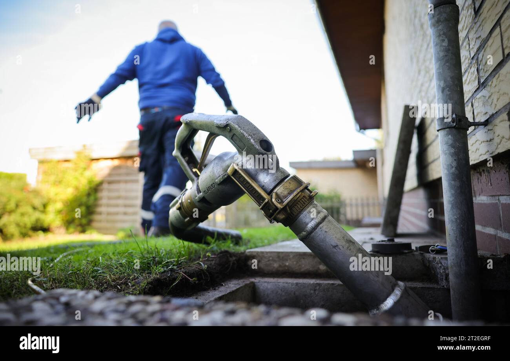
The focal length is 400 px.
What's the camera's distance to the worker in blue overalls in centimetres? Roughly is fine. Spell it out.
three hundred thirteen centimetres

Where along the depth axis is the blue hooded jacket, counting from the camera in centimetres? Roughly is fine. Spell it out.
three hundred twenty-four centimetres

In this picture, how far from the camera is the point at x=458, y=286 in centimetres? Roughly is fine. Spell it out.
one hundred forty-eight centimetres

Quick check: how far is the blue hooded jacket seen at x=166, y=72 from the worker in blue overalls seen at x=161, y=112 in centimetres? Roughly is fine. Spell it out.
thirty-five centimetres

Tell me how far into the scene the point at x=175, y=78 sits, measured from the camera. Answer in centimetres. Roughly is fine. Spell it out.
three hundred twenty-one centimetres

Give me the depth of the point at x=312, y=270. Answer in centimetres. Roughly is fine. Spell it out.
two hundred one centimetres

